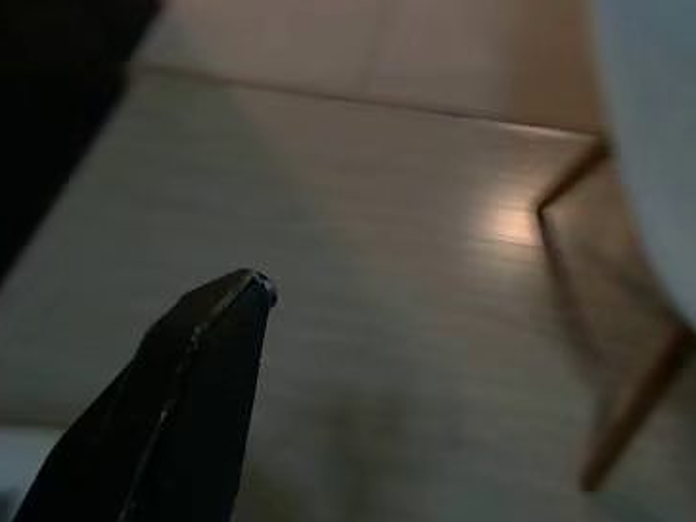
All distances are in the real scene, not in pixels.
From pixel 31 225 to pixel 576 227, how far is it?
0.678m

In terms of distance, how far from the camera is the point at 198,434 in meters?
0.084

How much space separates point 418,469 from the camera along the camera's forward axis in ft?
2.758

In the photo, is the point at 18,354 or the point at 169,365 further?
the point at 18,354

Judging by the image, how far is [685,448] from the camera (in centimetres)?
82.1

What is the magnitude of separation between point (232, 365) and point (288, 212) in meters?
0.918

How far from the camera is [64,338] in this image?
3.041 feet

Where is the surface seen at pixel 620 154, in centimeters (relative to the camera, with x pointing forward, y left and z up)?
(49.9, -18.1, 7.1)

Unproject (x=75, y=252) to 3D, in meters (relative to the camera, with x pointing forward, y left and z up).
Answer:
(0.996, 0.327, 0.012)

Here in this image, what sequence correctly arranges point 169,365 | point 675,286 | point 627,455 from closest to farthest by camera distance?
1. point 169,365
2. point 675,286
3. point 627,455

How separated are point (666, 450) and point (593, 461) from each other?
0.084 metres

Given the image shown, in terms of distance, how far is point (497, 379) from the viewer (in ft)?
2.828

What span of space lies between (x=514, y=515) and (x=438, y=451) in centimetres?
10.3

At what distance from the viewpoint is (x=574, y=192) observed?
98.6 centimetres

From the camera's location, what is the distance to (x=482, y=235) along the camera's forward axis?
0.961 m

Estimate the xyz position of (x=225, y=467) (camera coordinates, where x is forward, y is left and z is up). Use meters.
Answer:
(0.095, 0.014, -0.024)

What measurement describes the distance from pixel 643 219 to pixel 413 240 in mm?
497

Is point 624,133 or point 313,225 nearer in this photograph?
point 624,133

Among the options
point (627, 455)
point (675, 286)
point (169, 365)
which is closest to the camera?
point (169, 365)

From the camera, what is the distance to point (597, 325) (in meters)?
0.876

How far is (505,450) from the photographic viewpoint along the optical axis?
0.838 metres

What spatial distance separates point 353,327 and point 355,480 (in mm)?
168
